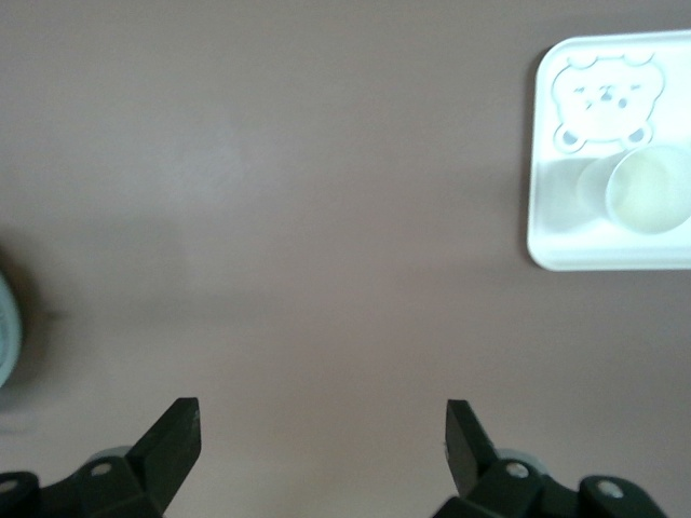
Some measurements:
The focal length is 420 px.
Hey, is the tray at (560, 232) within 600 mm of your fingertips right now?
yes
